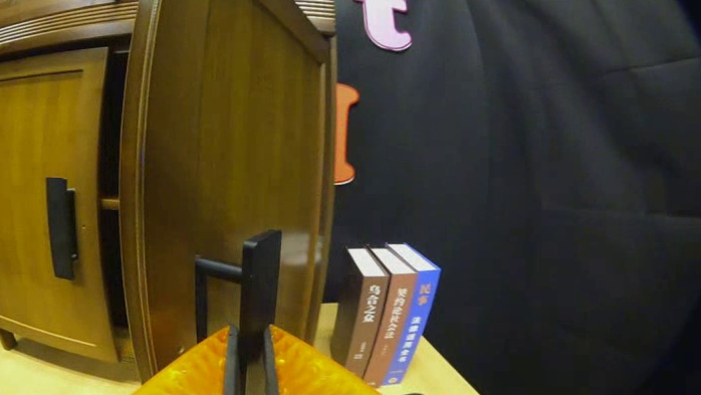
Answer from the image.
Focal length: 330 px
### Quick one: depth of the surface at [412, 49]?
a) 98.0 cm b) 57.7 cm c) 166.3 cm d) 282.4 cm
a

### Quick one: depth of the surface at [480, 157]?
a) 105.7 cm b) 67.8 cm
a

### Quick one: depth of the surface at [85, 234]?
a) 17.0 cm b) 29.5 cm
b

